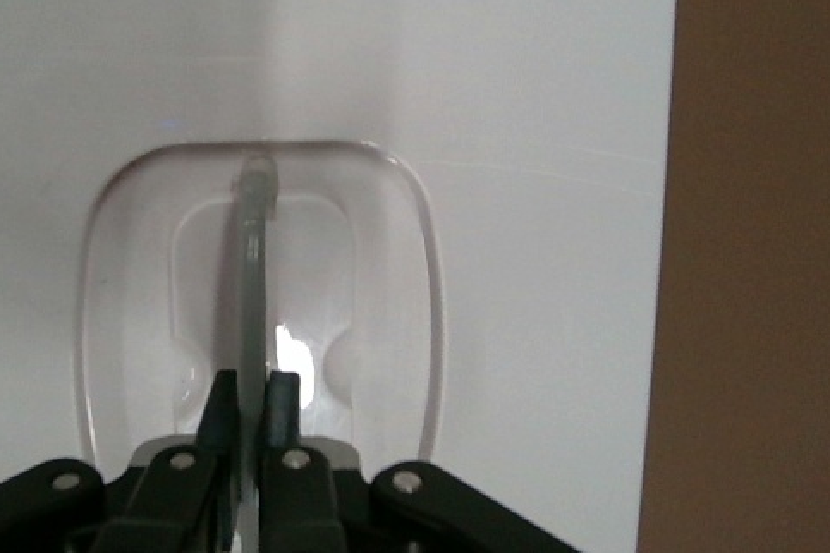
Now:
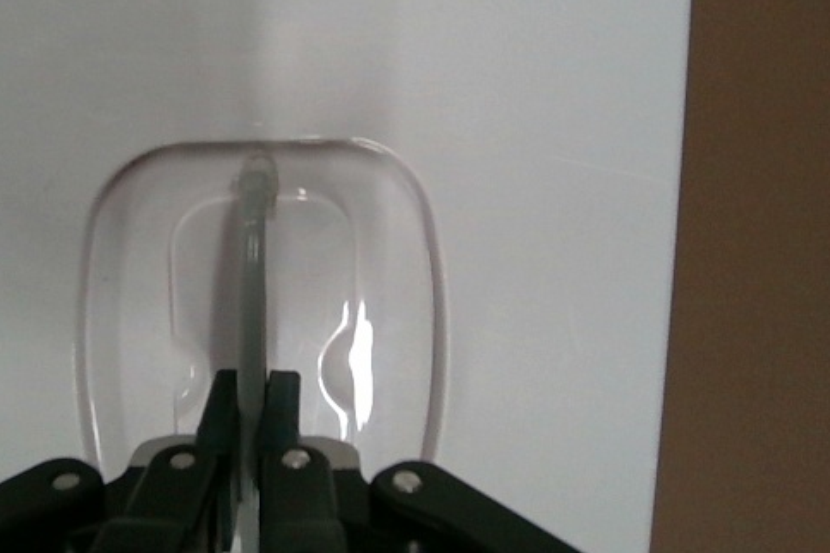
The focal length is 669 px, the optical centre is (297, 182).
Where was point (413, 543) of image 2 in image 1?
on the gripper
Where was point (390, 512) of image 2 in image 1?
on the gripper
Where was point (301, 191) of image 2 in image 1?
moved
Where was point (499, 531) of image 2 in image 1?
on the gripper
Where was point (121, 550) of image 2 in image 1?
on the gripper
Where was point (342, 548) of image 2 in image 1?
on the gripper
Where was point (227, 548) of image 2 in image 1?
on the gripper
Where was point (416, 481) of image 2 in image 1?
on the gripper
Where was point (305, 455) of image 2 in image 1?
on the gripper
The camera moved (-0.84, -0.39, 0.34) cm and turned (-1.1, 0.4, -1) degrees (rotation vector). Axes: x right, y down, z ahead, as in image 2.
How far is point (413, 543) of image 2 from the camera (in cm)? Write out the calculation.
Match in image 1: it moves with the camera, so can't triangulate
Estimated depth ≈ 10.3 cm
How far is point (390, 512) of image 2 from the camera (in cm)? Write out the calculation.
Match in image 1: it moves with the camera, so can't triangulate
Estimated depth ≈ 10.6 cm
